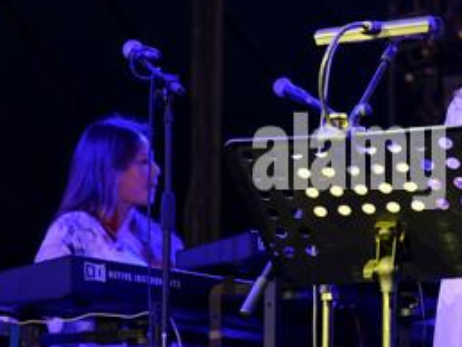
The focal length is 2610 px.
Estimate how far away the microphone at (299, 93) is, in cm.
664.1
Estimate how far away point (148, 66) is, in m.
7.418
